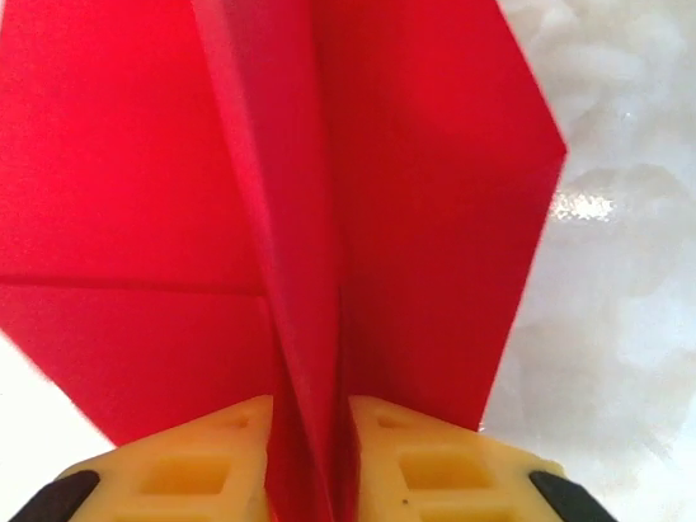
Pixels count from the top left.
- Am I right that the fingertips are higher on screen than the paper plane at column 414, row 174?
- No.
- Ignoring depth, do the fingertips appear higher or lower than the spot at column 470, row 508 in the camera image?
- Higher.
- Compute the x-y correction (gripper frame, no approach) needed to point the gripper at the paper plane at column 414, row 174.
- 0.8 inches right, 1.5 inches up.
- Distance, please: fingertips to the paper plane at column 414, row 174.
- About 2.0 inches.
